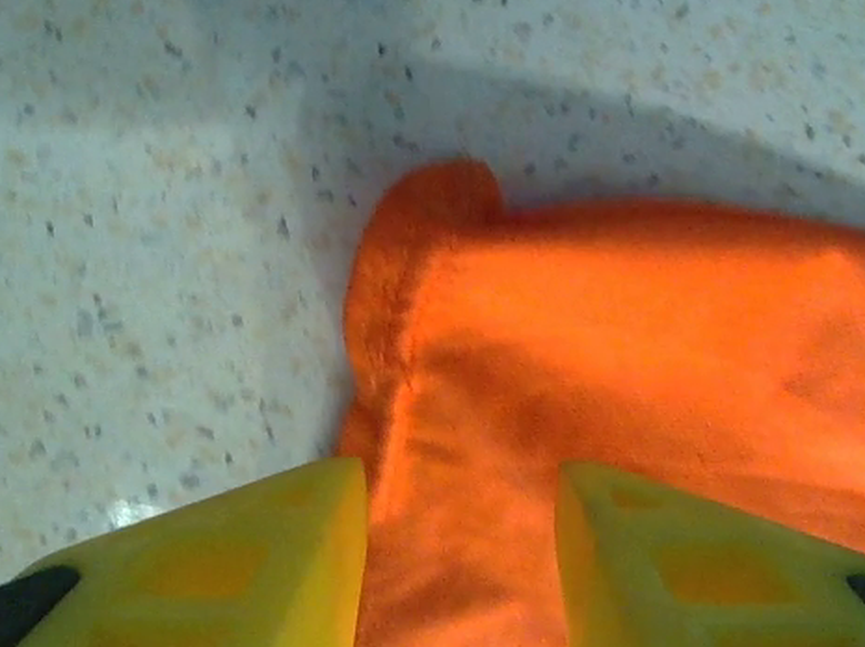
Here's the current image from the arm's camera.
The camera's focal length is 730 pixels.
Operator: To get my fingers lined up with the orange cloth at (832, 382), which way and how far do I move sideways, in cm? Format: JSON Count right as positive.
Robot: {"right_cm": 8.1}
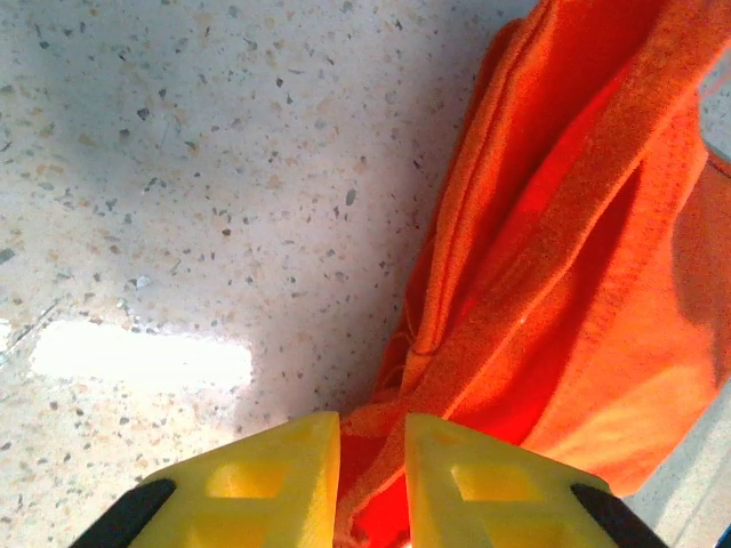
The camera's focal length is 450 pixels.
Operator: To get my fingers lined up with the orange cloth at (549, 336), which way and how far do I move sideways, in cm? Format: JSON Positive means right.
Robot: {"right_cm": 6.7}
